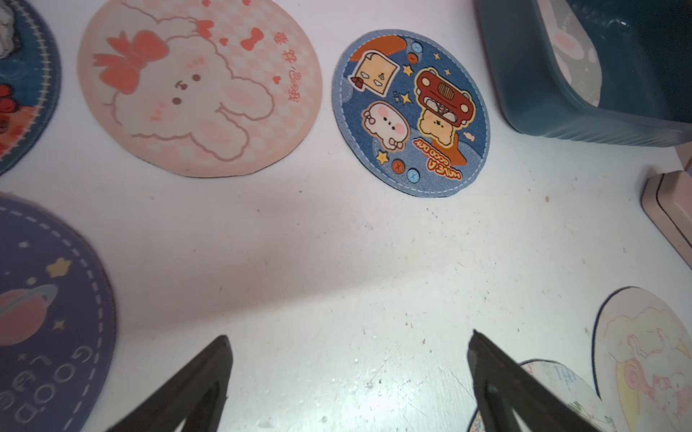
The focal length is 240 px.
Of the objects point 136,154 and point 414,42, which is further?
point 414,42

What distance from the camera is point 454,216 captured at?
239mm

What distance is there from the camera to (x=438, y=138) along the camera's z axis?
25.3 cm

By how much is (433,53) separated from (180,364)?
35.5 cm

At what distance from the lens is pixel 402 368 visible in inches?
7.61

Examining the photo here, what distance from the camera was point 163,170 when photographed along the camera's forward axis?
0.177 meters

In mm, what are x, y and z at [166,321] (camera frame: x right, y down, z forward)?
(-118, 67, 158)

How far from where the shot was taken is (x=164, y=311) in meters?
0.159

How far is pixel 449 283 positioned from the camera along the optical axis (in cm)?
22.2

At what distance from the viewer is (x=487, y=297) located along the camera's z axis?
229mm

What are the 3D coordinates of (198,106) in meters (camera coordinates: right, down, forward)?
(-0.118, -0.079, 0.193)

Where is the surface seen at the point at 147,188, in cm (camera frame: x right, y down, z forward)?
(-14.1, -1.6, 17.2)

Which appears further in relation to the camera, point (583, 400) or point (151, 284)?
point (583, 400)

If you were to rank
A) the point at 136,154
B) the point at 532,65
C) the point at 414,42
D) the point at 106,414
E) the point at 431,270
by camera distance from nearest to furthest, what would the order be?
the point at 106,414 < the point at 136,154 < the point at 431,270 < the point at 532,65 < the point at 414,42

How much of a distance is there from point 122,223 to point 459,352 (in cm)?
27.5

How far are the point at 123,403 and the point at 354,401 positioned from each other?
0.145 meters

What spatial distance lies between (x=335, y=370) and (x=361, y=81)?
9.51 inches

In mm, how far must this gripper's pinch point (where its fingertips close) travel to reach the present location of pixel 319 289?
96

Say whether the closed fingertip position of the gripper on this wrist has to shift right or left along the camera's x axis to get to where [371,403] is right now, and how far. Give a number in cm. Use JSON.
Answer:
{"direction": "right", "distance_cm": 1.9}

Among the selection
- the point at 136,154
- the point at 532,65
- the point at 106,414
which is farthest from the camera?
the point at 532,65

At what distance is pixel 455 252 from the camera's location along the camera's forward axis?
0.756 feet

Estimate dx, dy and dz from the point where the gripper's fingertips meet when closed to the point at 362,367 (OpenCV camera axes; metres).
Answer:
(0.012, 0.061, 0.090)

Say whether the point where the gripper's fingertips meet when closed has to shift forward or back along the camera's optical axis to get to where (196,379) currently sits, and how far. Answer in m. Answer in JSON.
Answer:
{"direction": "back", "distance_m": 0.020}

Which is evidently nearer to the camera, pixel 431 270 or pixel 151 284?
pixel 151 284

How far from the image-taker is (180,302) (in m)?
0.162

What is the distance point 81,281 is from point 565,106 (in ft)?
1.318

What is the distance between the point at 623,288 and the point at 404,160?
30.2 cm
